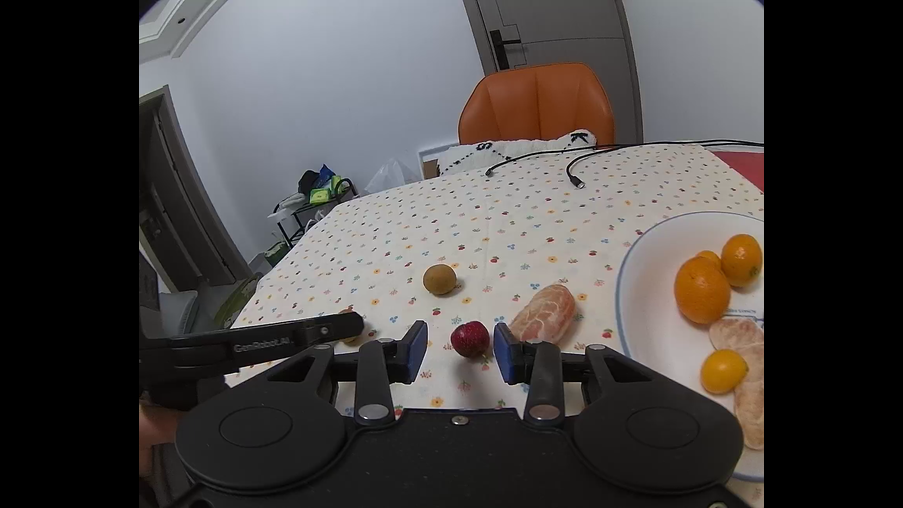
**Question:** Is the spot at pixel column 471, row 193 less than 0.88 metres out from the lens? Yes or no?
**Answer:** Yes.

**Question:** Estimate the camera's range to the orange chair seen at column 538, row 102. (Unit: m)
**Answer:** 0.768

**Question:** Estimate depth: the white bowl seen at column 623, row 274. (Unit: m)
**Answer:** 0.153

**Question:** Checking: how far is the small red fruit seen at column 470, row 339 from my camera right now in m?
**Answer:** 0.174

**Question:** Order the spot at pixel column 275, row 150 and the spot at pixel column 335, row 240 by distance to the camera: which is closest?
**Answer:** spot at pixel column 335, row 240

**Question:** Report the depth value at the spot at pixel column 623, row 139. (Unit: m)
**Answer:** 1.447

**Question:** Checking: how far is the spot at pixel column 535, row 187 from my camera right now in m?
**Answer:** 0.368

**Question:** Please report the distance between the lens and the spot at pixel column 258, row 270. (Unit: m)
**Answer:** 2.227

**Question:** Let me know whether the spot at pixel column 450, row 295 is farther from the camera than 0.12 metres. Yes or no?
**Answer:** Yes.

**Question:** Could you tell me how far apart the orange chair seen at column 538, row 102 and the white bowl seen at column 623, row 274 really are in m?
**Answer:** 0.792

